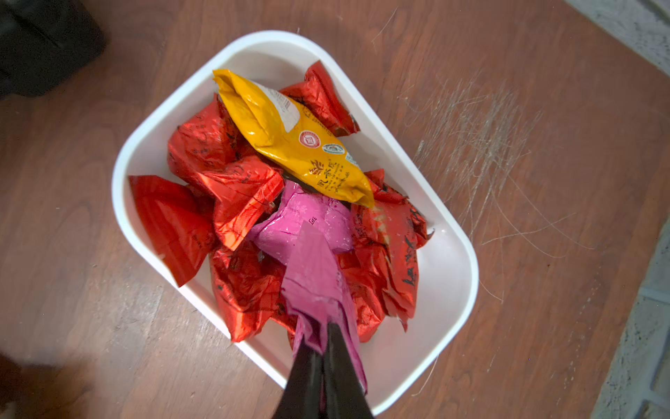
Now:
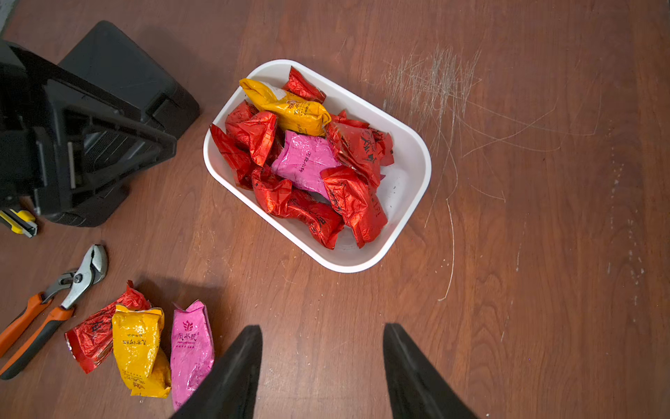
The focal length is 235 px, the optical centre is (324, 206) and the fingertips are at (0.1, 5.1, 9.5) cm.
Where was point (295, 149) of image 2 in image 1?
[294, 212]
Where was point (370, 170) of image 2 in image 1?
[410, 305]
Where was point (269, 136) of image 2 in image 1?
[258, 204]
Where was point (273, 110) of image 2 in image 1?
[277, 163]
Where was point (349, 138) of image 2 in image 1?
[391, 240]
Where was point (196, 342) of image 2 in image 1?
out of view
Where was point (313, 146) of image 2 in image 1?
[322, 212]
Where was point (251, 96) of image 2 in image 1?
[238, 119]
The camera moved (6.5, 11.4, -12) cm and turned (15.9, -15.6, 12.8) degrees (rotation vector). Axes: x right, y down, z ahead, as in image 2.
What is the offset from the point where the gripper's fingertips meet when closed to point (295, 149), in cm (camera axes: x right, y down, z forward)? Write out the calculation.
In image 1: (294, 212)
Lens distortion: small
Without the rotation = (294, 212) rotated by (-15.9, 15.6, -12.8) degrees = (368, 279)
Disparity in y = 279 - 149 = 130 px
Pixels from centre = 279 - 206 = 73 px
Depth = (focal length * move down - pixels from centre * move ahead) / disparity = (235 * 11.4 - 73 * (-12)) / 130 = (2679 - (-876)) / 130 = 3555 / 130 = 27.3 cm
Right of the camera ≈ -3.3 cm
Down from the camera ≈ -6.1 cm
From the fingertips = (right, down, depth) - fingertips = (-3.3, -6.1, 27.3) - (0.1, 5.1, 9.5) = (-3.4, -11.2, 17.8) cm
Between the fingers? no
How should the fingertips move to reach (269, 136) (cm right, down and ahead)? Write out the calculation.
In image 1: (258, 204)
Lens distortion: small
Without the rotation = (258, 204) rotated by (-15.9, 15.6, -12.8) degrees = (331, 277)
Disparity in y = 277 - 136 = 141 px
Pixels from centre = 277 - 206 = 71 px
Depth = (focal length * move down - pixels from centre * move ahead) / disparity = (235 * 11.4 - 71 * (-12)) / 141 = (2679 - (-852)) / 141 = 3531 / 141 = 25.0 cm
Right of the camera ≈ -5.8 cm
Down from the camera ≈ -6.9 cm
From the fingertips = (right, down, depth) - fingertips = (-5.8, -6.9, 25.0) - (0.1, 5.1, 9.5) = (-5.9, -12.0, 15.5) cm
Between the fingers? no
